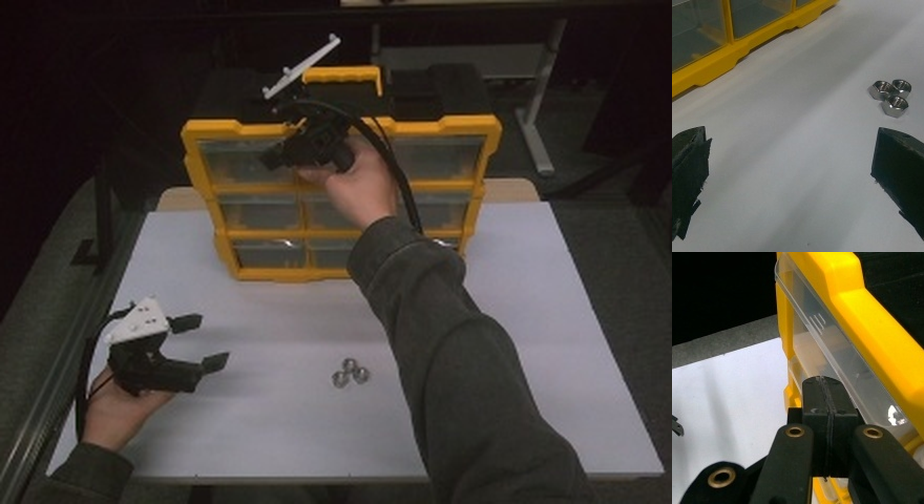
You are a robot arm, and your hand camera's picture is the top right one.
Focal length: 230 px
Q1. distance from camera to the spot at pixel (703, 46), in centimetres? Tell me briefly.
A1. 24.3 cm.

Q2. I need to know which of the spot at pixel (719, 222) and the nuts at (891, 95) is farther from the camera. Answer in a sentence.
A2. The more distant is the nuts at (891, 95).

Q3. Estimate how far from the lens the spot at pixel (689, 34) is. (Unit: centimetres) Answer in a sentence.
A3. It's 22.1 cm away.

